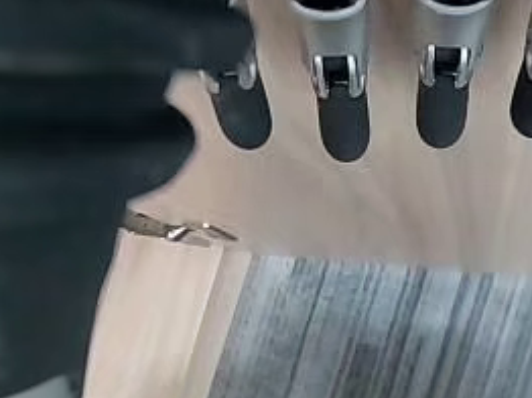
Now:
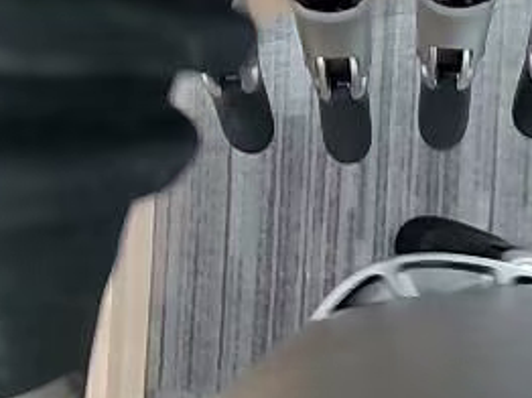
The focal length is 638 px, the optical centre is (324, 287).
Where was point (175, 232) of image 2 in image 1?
out of view
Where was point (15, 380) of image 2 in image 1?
on the gripper
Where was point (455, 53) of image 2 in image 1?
on the gripper
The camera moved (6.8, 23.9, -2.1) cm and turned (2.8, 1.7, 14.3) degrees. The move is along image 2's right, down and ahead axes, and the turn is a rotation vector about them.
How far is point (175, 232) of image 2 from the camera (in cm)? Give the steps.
Match in image 1: out of view, so can't triangulate
Depth ≈ 67.2 cm
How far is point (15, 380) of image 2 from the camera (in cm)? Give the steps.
Match in image 1: it moves with the camera, so can't triangulate
Depth ≈ 6.1 cm
